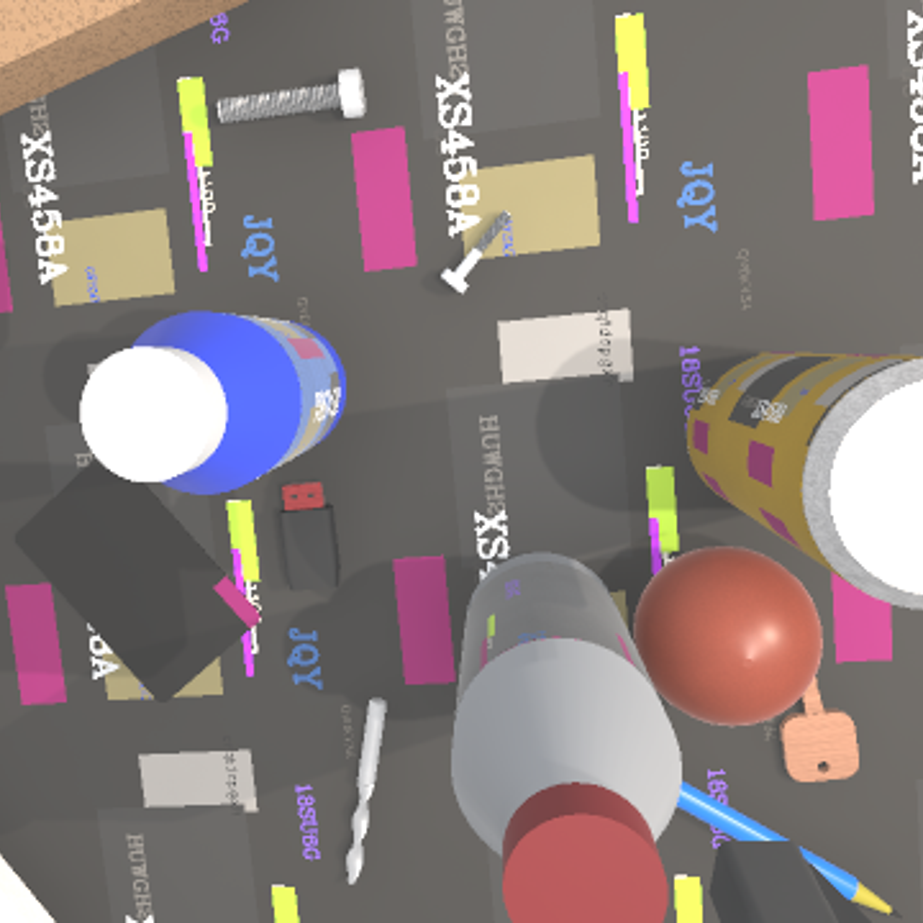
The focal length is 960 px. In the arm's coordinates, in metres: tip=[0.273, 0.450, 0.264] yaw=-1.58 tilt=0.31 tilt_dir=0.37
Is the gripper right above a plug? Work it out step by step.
Plug: at (308, 539)
Spot straight below the gripper: (436, 480)
Gap right in the image ≈ -0.045 m
Gap up in the image ≈ -0.020 m
Image right, in the arm's axes = (cos(yaw), sin(yaw)) = (cos(-1.58), sin(-1.58)) = (-0.009, -1.000)
Image up, in the arm's axes = (-sin(yaw), cos(yaw)) = (1.000, -0.009)
Move = gap right × image right + gap up × image up = -0.045 × (-0.009, -1.000) + (-0.020) × (1.000, -0.009) = (-0.020, 0.045) m
Target = tip + move = (0.273, 0.450) + (-0.020, 0.045) = (0.253, 0.495) m
Length of the move = √((-0.020)² + 0.045²) = 0.049 m
Lined up (within 0.02 m)? 0.049 ≥ 0.02, so no
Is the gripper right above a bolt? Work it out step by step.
Bolt: at (475, 255)
Spot straight below the gripper: (436, 480)
Gap right in the image ≈ 0.012 m
Gap up in the image ≈ 0.079 m
Image right, in the arm's axes = (cos(yaw), sin(yaw)) = (cos(-1.58), sin(-1.58)) = (-0.009, -1.000)
Image up, in the arm's axes = (-sin(yaw), cos(yaw)) = (1.000, -0.009)
Move = gap right × image right + gap up × image up = 0.012 × (-0.009, -1.000) + 0.079 × (1.000, -0.009) = (0.079, -0.013) m
Target = tip + move = (0.273, 0.450) + (0.079, -0.013) = (0.352, 0.437) m
Length of the move = √(0.079² + (-0.013)²) = 0.080 m
Lined up (within 0.02 m)? 0.080 ≥ 0.02, so no
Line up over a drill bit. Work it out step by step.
Drill bit: at (365, 783)
Spot straight below the gripper: (436, 480)
Gap right in the image ≈ -0.024 m
Gap up in the image ≈ -0.112 m
Image right, in the arm's axes = (cos(yaw), sin(yaw)) = (cos(-1.58), sin(-1.58)) = (-0.009, -1.000)
Image up, in the arm's axes = (-sin(yaw), cos(yaw)) = (1.000, -0.009)
Move = gap right × image right + gap up × image up = -0.024 × (-0.009, -1.000) + (-0.112) × (1.000, -0.009) = (-0.112, 0.025) m
Target = tip + move = (0.273, 0.450) + (-0.112, 0.025) = (0.161, 0.475) m
Length of the move = √((-0.112)² + 0.025²) = 0.115 m
Already lined up (within 0.02 m)? 0.115 ≥ 0.02, so no
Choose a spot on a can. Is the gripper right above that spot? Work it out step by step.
Can: at (890, 467)
Spot straight below the gripper: (436, 480)
Gap right in the image ≈ 0.100 m
Gap up in the image ≈ 0.024 m
Image right, in the arm's axes = (cos(yaw), sin(yaw)) = (cos(-1.58), sin(-1.58)) = (-0.009, -1.000)
Image up, in the arm's axes = (-sin(yaw), cos(yaw)) = (1.000, -0.009)
Move = gap right × image right + gap up × image up = 0.100 × (-0.009, -1.000) + 0.024 × (1.000, -0.009) = (0.023, -0.100) m
Target = tip + move = (0.273, 0.450) + (0.023, -0.100) = (0.296, 0.350) m
Length of the move = √(0.023² + (-0.100)²) = 0.103 m
Lined up (within 0.02 m)? 0.103 ≥ 0.02, so no
